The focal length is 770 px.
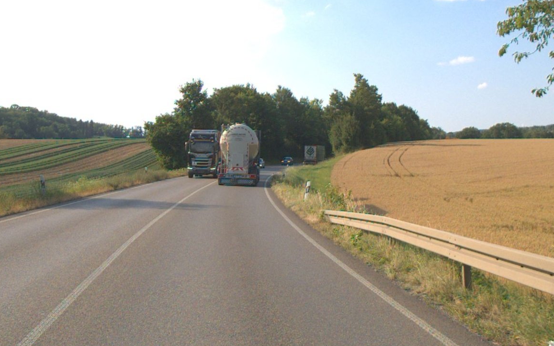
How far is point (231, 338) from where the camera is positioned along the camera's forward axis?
6.82 metres

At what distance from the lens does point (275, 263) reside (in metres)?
11.9

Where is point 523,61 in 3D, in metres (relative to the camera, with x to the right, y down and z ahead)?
(3.64, -1.58, 11.70)

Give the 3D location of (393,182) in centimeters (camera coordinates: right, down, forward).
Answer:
(1027, 80, 6965)

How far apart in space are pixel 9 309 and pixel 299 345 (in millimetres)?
3087

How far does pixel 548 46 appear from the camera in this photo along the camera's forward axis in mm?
11791

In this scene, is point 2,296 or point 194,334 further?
point 2,296

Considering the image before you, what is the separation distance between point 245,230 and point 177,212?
5855 mm

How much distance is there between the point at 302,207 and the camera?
1037 inches

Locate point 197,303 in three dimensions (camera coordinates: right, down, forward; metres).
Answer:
(-0.87, 1.36, 8.43)

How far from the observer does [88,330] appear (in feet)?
22.6

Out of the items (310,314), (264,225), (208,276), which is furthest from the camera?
(264,225)

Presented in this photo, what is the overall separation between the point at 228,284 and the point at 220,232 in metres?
7.29

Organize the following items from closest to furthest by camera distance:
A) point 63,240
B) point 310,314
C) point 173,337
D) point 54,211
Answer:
1. point 173,337
2. point 310,314
3. point 63,240
4. point 54,211

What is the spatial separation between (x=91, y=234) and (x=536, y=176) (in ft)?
210

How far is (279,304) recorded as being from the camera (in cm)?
863

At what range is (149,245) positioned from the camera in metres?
14.1

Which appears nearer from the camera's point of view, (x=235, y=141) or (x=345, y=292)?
(x=345, y=292)

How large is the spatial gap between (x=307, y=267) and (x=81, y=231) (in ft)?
21.9

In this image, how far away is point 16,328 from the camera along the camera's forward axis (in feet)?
22.7

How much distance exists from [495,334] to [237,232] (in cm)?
1015

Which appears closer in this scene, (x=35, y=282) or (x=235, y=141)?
(x=35, y=282)

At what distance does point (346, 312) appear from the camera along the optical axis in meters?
8.19
